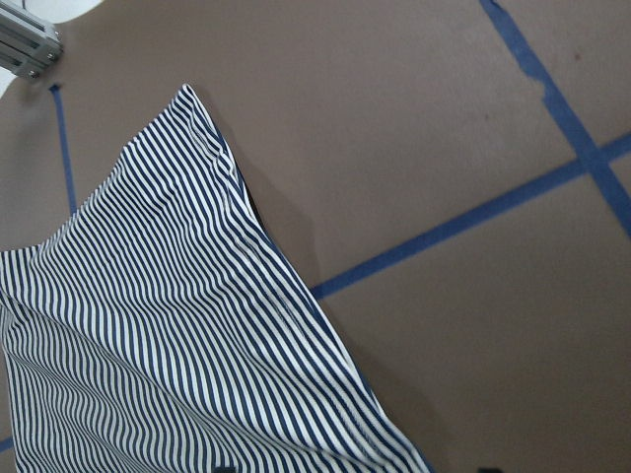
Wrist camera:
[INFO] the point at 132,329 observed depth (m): 0.375
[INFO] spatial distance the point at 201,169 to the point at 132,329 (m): 0.143
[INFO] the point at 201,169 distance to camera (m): 0.374
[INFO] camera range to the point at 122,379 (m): 0.370
